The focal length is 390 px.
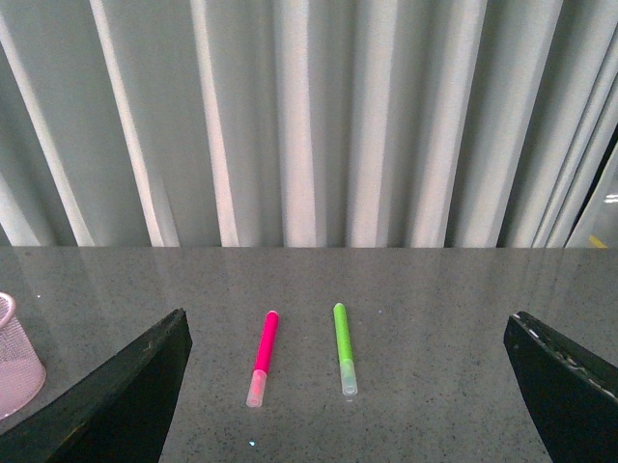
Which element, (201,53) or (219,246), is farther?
(219,246)

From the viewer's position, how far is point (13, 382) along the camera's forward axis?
0.376 m

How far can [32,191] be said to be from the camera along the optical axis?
25.83 inches

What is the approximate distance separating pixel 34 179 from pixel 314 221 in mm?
485

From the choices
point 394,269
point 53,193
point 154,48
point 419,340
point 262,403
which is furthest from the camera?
point 53,193

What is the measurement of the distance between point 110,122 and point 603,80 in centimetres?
71.2

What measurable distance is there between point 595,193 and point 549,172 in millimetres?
92

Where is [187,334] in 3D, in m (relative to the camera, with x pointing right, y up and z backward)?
(-0.032, -0.026, -0.101)

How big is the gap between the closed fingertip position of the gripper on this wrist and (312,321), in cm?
41.6

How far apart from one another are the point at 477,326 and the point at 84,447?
20.10 inches

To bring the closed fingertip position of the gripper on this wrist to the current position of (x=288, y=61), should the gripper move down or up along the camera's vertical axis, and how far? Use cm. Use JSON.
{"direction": "up", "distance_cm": 26.3}

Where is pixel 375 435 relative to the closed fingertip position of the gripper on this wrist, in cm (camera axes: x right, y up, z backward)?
(5.5, -16.8, -26.4)

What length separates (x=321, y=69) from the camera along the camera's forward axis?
1.761 ft

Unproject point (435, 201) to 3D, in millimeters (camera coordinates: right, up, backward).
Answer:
(205, 57, -622)

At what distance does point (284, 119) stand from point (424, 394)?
16.20 inches

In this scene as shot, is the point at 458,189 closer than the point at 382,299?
No

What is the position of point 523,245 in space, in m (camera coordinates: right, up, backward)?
(0.374, -0.016, -0.667)

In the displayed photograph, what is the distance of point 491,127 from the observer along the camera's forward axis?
567mm

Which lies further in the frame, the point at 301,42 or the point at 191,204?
the point at 191,204

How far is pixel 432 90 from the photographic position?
21.87 inches

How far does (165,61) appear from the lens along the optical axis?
0.548 metres

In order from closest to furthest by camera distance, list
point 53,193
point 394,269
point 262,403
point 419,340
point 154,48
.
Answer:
1. point 262,403
2. point 419,340
3. point 154,48
4. point 394,269
5. point 53,193

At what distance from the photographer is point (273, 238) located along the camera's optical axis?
721mm

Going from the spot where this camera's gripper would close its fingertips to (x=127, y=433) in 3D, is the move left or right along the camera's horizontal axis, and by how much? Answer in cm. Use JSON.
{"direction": "left", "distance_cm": 4.3}

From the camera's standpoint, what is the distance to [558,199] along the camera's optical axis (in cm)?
60.5

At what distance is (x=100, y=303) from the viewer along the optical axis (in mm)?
542

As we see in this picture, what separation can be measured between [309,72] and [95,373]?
517 millimetres
